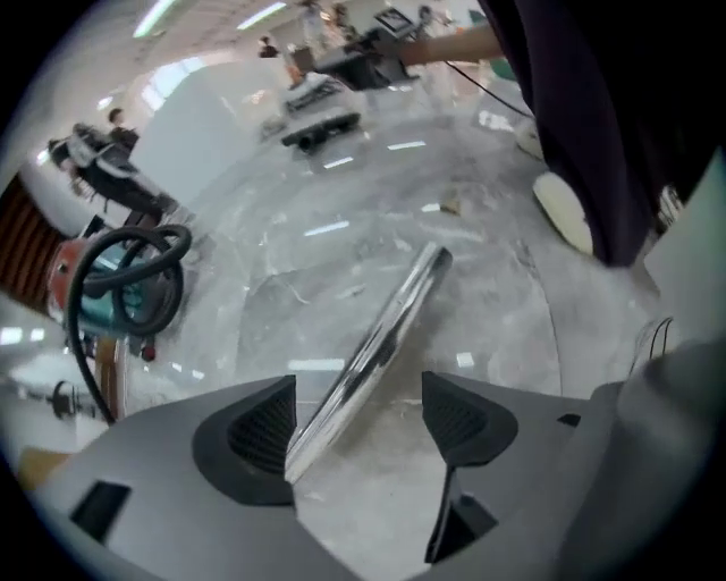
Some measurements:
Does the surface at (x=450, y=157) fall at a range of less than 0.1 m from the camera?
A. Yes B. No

B.

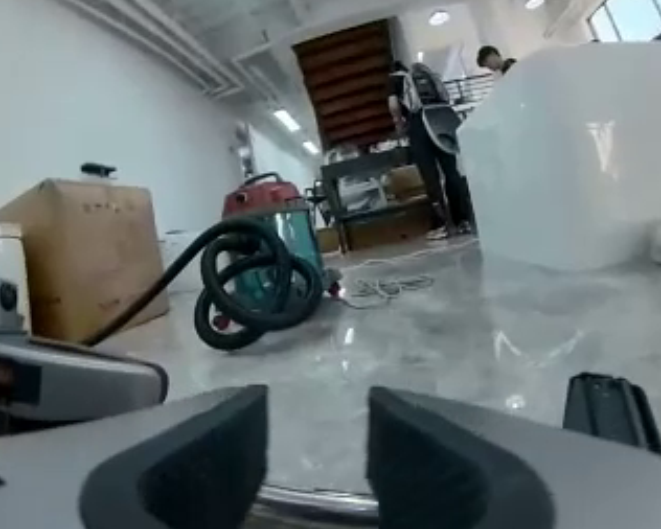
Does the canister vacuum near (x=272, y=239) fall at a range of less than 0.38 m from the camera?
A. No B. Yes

A.

